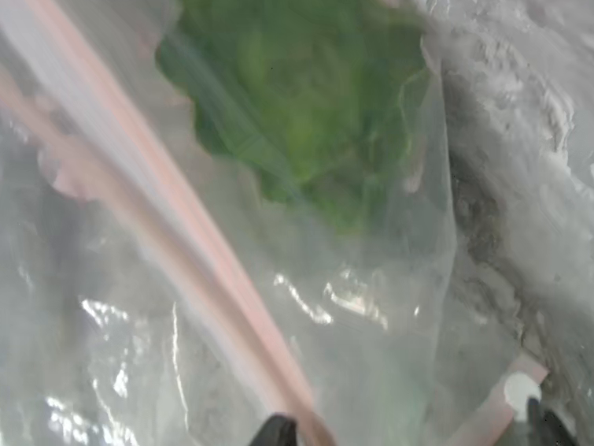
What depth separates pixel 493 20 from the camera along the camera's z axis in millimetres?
428

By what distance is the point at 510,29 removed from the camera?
42.2 centimetres

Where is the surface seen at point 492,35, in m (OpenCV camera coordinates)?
(0.165, -0.149, 0.415)

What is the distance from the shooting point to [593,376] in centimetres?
25.1

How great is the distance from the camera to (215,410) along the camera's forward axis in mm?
254

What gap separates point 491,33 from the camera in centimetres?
41.7

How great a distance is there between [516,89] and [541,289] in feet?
0.540

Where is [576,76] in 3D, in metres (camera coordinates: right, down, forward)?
(0.225, -0.110, 0.383)

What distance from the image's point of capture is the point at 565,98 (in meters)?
0.367

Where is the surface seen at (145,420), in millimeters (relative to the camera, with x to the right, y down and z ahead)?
(-59, 74, 254)

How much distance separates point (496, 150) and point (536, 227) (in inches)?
2.38

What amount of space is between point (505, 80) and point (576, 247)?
0.479ft

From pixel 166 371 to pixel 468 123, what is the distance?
0.232 meters

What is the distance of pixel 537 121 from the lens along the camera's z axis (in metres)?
0.352

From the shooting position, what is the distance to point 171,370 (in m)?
0.263

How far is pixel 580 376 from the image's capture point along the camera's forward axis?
0.251 meters
